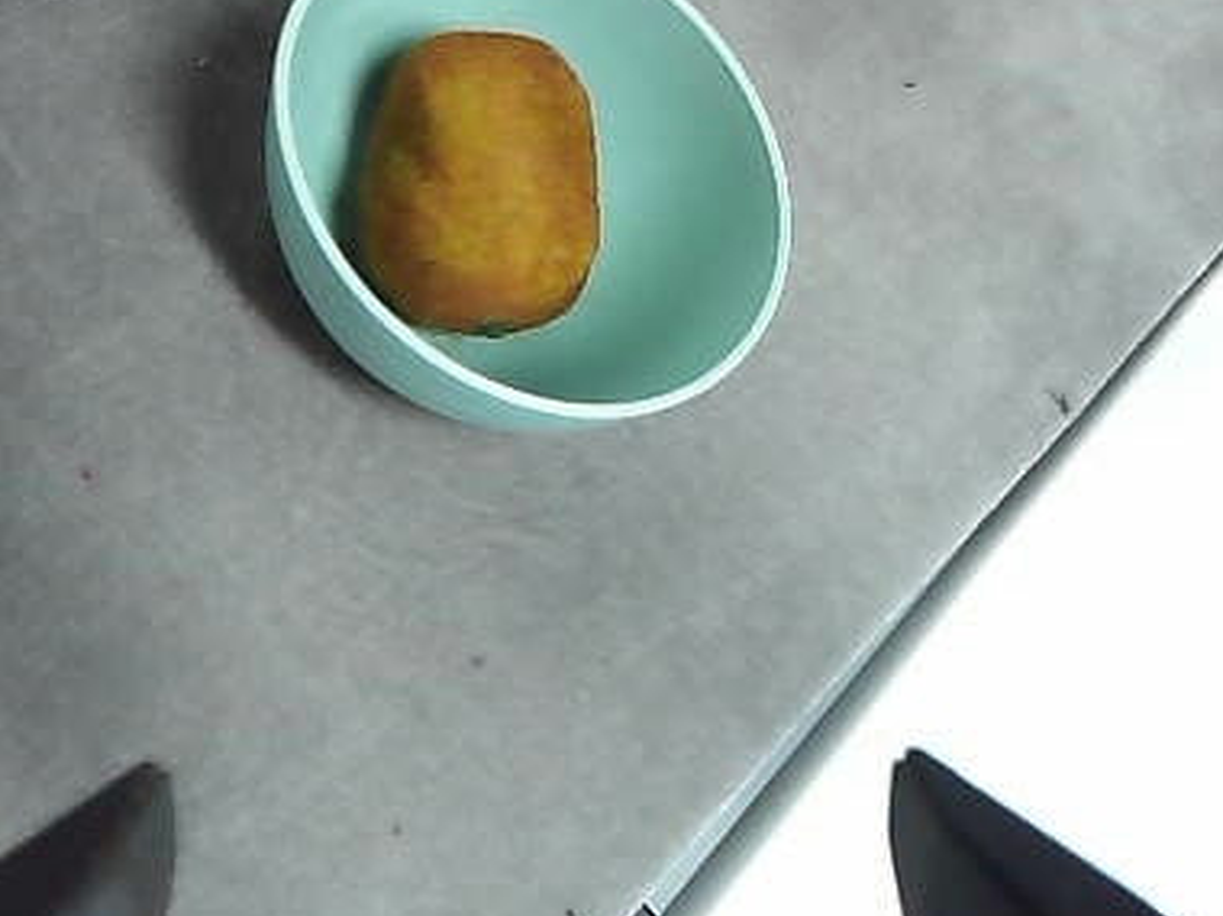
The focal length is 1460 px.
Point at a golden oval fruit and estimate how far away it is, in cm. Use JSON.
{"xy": [482, 182], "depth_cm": 31.3}
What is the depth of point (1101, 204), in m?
0.469
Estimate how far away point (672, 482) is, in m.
0.365
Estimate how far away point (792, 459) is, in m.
0.382
